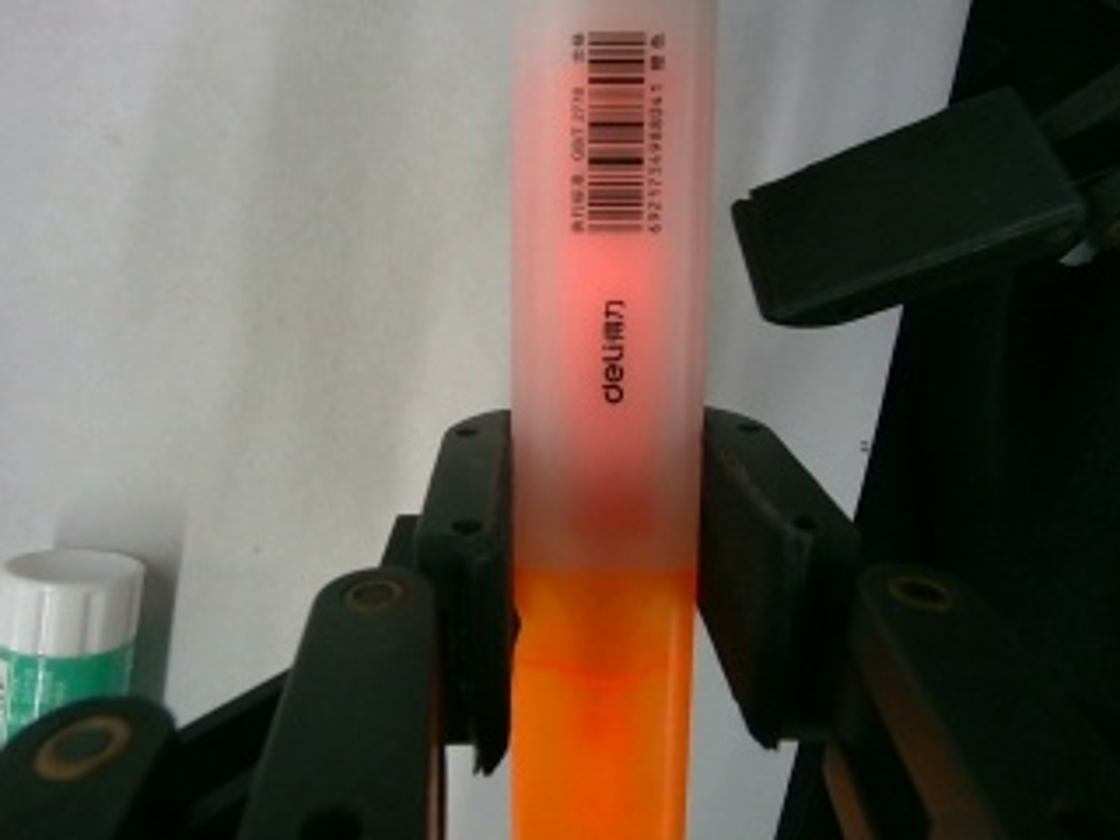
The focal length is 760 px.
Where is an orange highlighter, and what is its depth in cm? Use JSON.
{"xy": [614, 78], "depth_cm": 7.3}
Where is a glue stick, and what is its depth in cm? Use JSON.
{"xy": [68, 607], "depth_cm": 14.1}
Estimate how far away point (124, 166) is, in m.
0.157
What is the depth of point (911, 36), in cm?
18.3
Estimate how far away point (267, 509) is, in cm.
16.9
